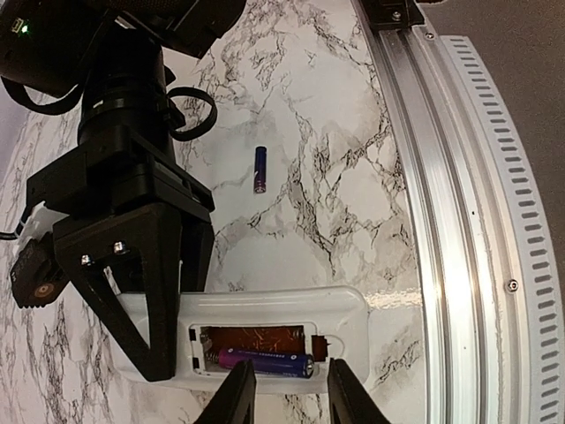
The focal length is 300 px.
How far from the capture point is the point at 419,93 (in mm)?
255

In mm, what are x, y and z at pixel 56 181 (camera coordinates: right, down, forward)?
(-96, -15, 98)

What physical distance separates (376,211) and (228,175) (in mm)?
138

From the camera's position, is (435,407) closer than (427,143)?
Yes

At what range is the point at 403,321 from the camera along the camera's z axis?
0.20 m

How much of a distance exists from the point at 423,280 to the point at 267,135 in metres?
0.19

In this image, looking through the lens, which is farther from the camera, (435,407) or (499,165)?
(499,165)

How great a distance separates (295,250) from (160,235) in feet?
0.46

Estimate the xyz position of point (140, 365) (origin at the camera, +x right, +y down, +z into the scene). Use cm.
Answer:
(-6.8, 6.7, 11.4)

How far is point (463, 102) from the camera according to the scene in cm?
24.0

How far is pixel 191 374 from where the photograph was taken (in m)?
0.12

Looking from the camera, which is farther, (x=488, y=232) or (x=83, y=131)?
(x=488, y=232)

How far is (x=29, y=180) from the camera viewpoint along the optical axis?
0.330 ft

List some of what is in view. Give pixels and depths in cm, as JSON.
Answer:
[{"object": "remote", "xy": [344, 314], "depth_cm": 11.5}, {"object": "table", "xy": [335, 132], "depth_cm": 26.1}]

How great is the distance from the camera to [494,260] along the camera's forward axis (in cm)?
19.3

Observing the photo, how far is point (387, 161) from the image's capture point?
0.24m

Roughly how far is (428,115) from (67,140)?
50.1 cm

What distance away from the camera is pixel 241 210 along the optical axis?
0.847 ft
